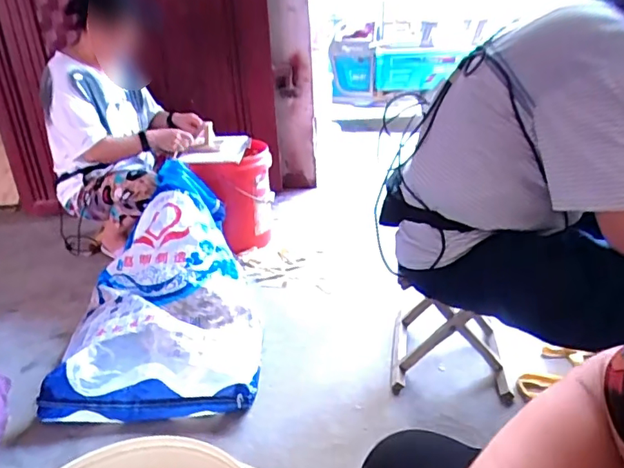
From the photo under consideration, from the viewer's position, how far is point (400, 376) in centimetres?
120.2

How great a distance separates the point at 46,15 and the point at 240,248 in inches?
48.56

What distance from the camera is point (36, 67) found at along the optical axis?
210.6 cm

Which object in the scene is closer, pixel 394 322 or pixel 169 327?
pixel 169 327

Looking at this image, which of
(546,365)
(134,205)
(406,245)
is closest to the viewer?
(406,245)

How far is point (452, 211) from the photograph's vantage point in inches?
35.40

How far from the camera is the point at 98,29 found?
1814mm

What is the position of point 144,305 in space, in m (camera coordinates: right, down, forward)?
(-0.426, 0.181, 1.292)

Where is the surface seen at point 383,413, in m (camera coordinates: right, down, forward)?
(0.157, 0.396, 1.119)

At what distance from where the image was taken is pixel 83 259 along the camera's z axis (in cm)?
186.1

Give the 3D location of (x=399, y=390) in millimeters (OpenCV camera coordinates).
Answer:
(202, 361, 1166)

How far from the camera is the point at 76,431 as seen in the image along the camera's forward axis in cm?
108.8

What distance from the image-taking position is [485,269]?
89.0 cm

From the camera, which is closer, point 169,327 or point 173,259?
point 169,327

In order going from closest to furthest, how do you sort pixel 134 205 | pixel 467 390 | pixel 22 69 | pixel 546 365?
pixel 467 390
pixel 546 365
pixel 134 205
pixel 22 69

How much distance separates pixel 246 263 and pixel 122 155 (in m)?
0.563

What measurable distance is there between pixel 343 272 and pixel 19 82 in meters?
1.608

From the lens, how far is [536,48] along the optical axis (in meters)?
0.835

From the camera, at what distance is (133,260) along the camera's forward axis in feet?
4.807

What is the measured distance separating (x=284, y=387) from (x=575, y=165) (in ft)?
2.594

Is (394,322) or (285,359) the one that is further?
(394,322)

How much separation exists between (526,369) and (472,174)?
0.701 meters

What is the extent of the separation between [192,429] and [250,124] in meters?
1.594
